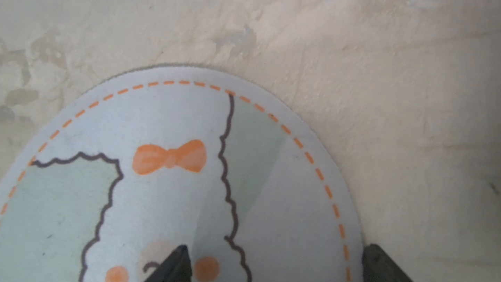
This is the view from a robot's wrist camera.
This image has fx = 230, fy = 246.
Is the target, the unicorn coaster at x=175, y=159, left or right of where the fingers are?
[a] right [b] left
[b] left
Project the fingertip-to-unicorn coaster vector onto the approach axis: how long is it?
[a] 2.8 centimetres [b] 5.0 centimetres
[a] 2.8 centimetres
up or down in the cam view to aim at the unicorn coaster
[a] up [b] down
[a] up
